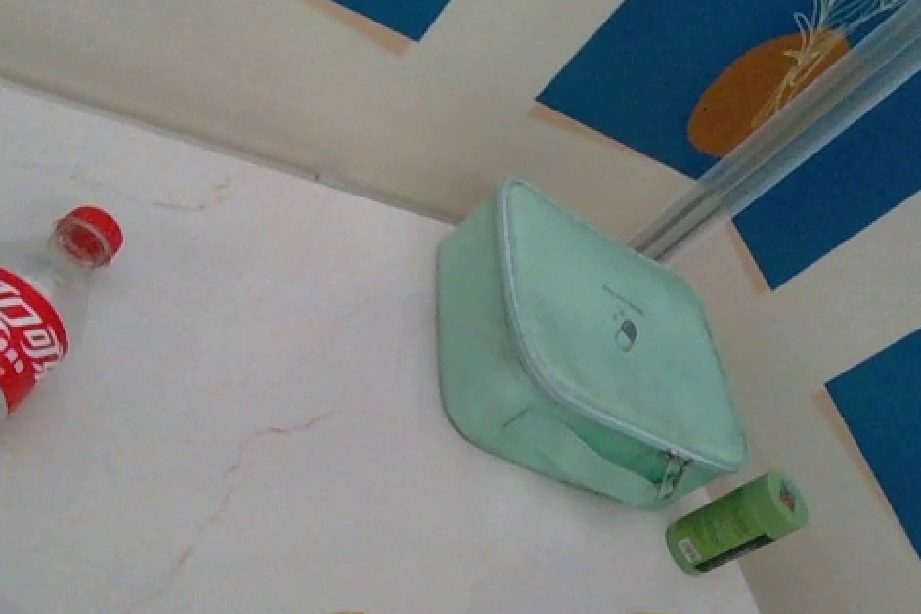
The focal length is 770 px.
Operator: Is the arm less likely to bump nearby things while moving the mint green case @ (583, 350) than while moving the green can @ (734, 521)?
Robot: no
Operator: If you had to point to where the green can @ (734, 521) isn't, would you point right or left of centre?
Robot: left
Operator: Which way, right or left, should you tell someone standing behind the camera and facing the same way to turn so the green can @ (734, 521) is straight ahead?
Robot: right
